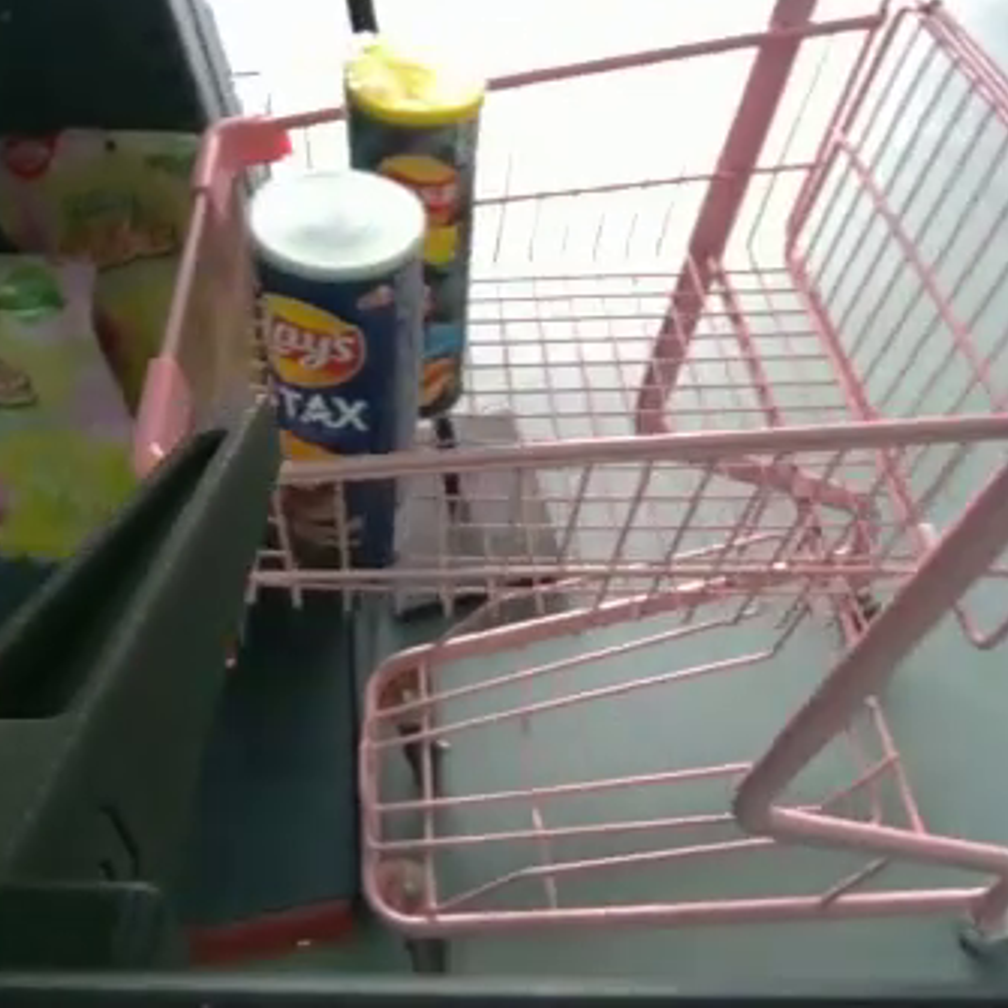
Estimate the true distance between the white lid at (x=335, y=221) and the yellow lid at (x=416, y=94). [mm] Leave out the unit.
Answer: 113
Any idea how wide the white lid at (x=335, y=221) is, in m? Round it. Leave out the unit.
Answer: 0.06
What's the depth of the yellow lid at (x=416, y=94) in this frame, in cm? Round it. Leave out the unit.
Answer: 46
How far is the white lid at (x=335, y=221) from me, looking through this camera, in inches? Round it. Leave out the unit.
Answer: 15
